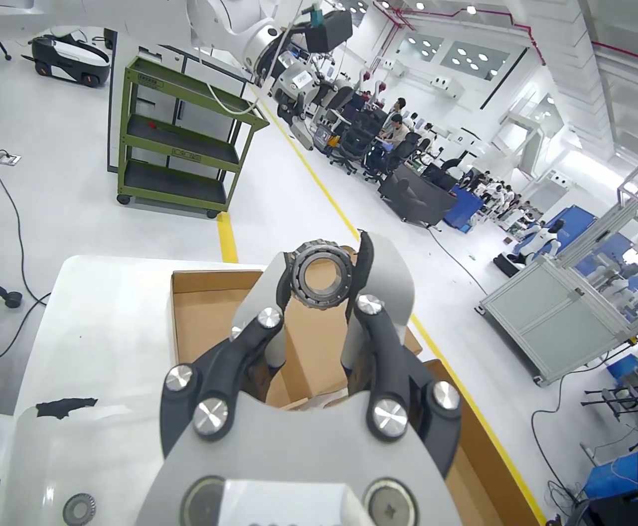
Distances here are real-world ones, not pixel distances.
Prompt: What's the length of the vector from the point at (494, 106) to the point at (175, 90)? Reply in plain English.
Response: About 6.51 metres, straight-line.

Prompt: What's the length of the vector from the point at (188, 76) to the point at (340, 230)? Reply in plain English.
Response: About 1.65 metres, straight-line.

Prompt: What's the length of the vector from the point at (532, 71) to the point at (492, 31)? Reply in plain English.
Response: About 1.42 metres, straight-line.

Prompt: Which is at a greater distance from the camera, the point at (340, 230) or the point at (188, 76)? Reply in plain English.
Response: The point at (340, 230), it's more distant.

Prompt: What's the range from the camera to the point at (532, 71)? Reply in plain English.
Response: About 4.37 metres from the camera.

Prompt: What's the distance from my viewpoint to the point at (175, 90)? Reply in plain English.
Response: It's roughly 1.09 metres from the lens.

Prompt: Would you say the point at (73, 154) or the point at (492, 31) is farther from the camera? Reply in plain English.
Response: It would be the point at (492, 31).

